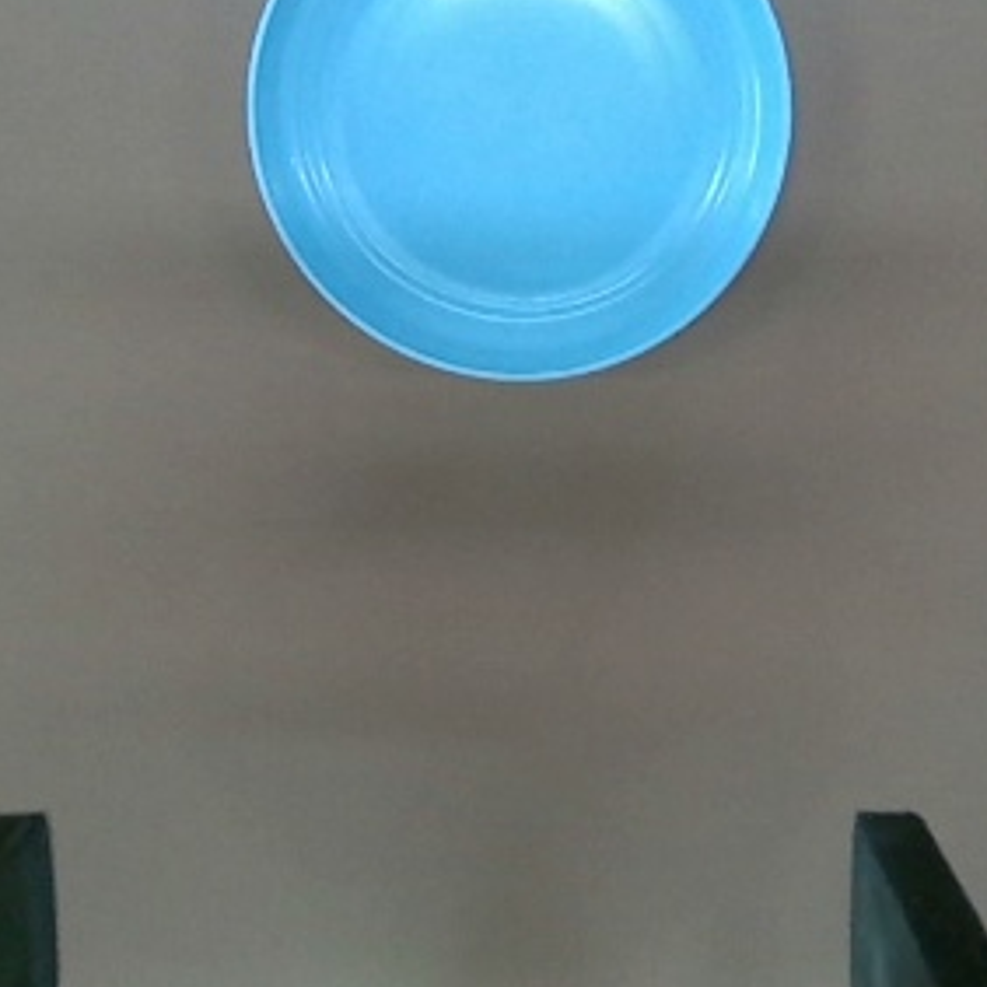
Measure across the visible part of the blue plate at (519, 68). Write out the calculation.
True size ≈ 19.6 cm
Edge pixels: (250, 110), (789, 110)
Size in the image = 789 − 250 = 539 px
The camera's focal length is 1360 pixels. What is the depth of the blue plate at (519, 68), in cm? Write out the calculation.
Depth = focal length × true size / size in the image = 1360 × 19.6 / 539 = 49.5 cm
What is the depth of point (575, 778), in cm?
59.2
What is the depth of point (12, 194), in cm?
52.7
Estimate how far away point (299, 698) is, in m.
0.584
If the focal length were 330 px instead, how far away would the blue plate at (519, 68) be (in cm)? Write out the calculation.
Depth = focal length × true size / size in the image = 330 × 19.6 / 539 = 12.0 cm
